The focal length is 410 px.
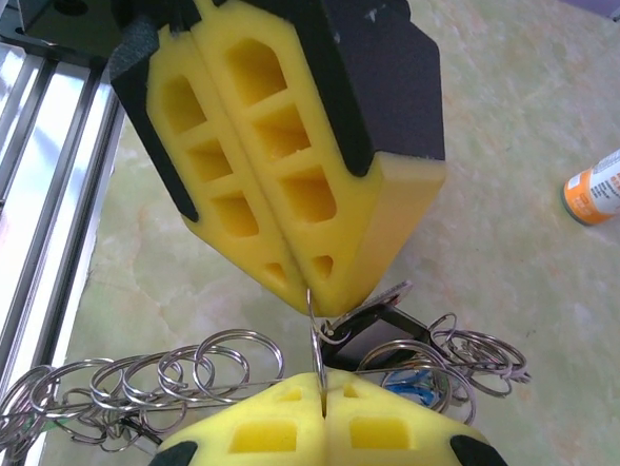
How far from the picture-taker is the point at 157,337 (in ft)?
0.81

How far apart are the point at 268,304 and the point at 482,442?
22.1 centimetres

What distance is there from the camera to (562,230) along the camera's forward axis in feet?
1.29

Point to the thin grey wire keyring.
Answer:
(316, 345)

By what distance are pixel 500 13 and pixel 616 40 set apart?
0.729 feet

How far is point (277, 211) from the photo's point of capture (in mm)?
79

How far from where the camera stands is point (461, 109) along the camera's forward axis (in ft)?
1.38

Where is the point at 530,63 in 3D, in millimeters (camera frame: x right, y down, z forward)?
(273, -209, 499)

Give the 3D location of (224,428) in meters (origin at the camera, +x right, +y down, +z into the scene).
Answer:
(-0.014, 0.032, 0.068)

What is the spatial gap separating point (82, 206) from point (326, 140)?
24.9 cm

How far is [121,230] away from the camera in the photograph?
0.27 m

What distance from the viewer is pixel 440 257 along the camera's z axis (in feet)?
1.10

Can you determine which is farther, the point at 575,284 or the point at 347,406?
the point at 575,284

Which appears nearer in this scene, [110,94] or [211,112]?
[211,112]

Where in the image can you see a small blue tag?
[407, 385]

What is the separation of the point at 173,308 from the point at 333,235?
206 millimetres

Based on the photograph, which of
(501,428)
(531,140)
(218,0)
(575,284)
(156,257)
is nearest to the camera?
(218,0)

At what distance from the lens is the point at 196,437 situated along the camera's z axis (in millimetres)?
65

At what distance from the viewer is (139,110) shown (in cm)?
8.5
